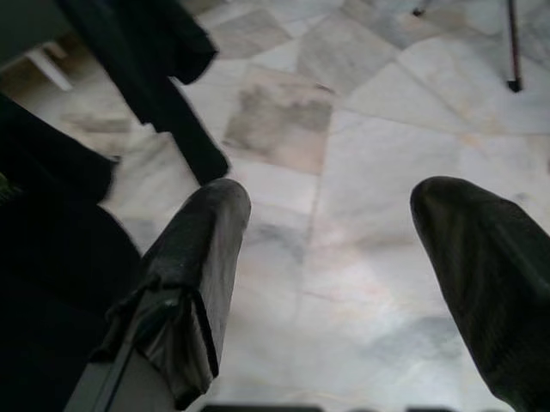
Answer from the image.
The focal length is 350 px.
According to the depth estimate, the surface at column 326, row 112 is 0.97 m from the camera.
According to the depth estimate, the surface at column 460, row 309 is 0.08 m from the camera.
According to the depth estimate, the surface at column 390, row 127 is 0.90 m from the camera.
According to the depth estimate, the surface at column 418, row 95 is 0.92 m from the camera.
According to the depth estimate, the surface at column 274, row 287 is 0.79 m from the camera.
